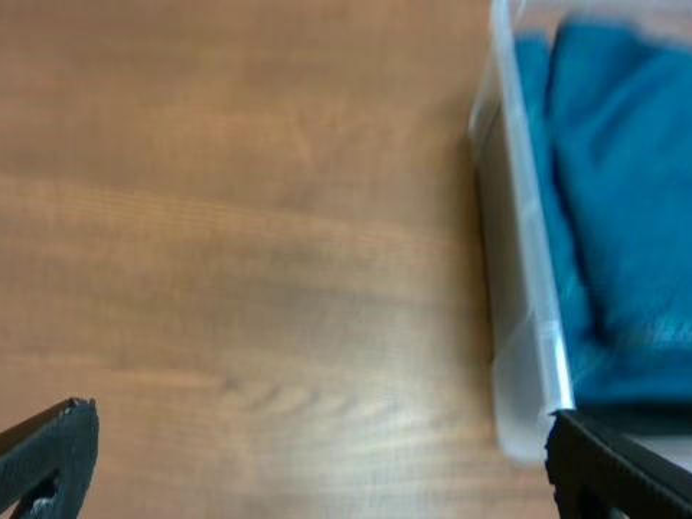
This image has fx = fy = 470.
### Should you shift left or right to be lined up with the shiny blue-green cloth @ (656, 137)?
Pretty sure it's right.

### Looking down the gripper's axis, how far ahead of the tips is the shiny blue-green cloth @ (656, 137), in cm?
The shiny blue-green cloth @ (656, 137): 27.0 cm.

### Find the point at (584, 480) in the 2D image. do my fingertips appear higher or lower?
The fingertips are higher in the 2D image.

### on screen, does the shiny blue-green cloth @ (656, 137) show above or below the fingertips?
In the image, the shiny blue-green cloth @ (656, 137) is above the fingertips.

